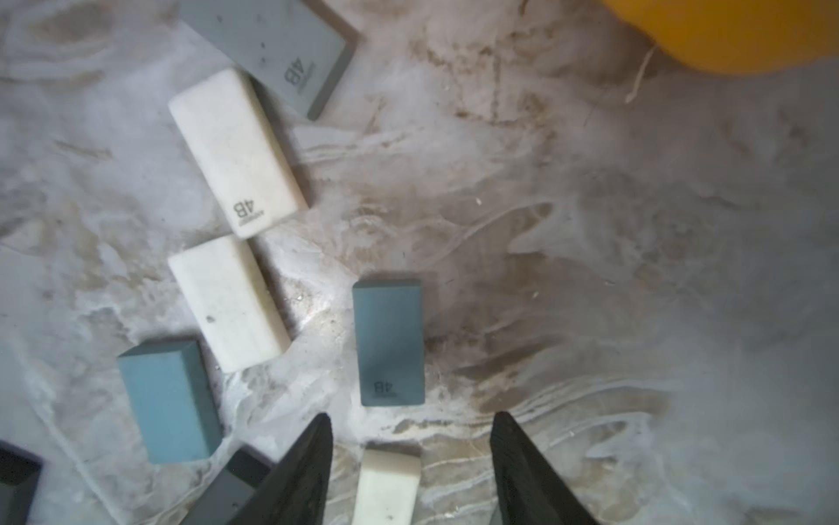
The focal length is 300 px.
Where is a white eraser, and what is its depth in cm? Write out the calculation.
Location: (386, 486)
Endpoints: (357, 486), (416, 495)
Size in pixels = sqrt((416 - 357)^2 + (495 - 486)^2) = 60 px
Physical size: about 2.4 cm
Depth = focal length * physical size / size in pixels = 300 * 2.4 / 60 = 12.0 cm
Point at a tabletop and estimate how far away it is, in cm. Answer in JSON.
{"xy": [636, 272], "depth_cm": 11.1}
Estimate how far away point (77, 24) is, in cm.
9.4
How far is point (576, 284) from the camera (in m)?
0.111
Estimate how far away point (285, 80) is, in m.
0.088
